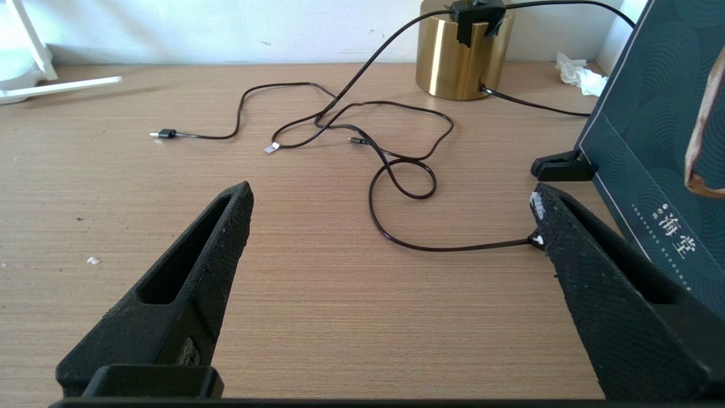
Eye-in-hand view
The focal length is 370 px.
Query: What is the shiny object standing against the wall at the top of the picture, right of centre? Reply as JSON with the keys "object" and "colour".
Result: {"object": "round metal container", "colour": "gold"}
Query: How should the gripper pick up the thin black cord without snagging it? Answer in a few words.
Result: Grip gently, lift slowly, avoid yanking
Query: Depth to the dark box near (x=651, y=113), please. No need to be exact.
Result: approx. 29 centimetres
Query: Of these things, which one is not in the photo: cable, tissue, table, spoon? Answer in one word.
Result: Spoon
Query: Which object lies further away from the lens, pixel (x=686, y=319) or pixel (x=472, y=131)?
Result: pixel (x=472, y=131)
